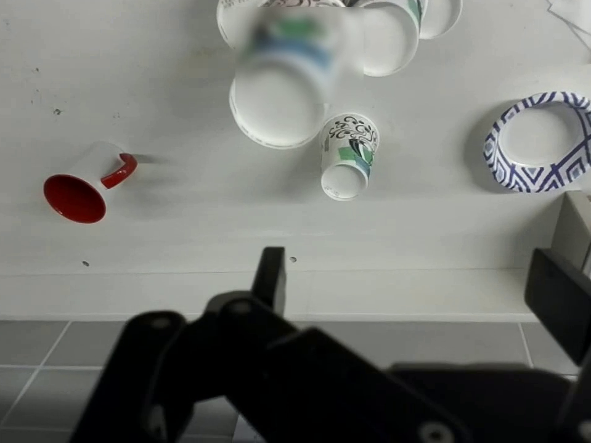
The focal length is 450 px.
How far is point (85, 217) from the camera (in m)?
0.671
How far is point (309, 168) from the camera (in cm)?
70.4
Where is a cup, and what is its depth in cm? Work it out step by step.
Position in the image: (79, 191)
Endpoints: (63, 215), (111, 144)
Size in the image = sqrt((111 - 63)^2 + (215 - 144)^2) = 86 px
Actual size ≈ 12.9 cm
Distance from the camera = focal length * actual size / size in the image = 450 * 12.9 / 86 = 67.5 cm
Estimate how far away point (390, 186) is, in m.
0.712
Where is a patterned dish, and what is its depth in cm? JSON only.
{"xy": [529, 178], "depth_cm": 65.3}
